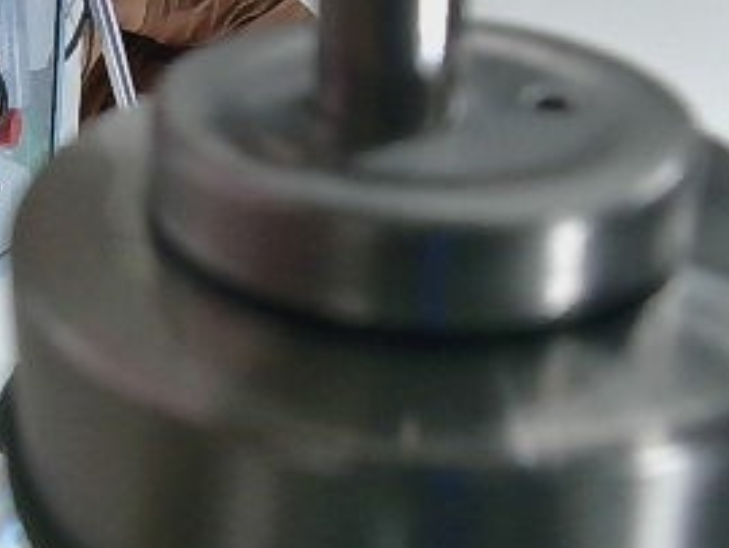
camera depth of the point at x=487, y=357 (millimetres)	156
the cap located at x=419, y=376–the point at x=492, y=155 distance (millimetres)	35
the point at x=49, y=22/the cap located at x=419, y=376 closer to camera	cap located at x=419, y=376
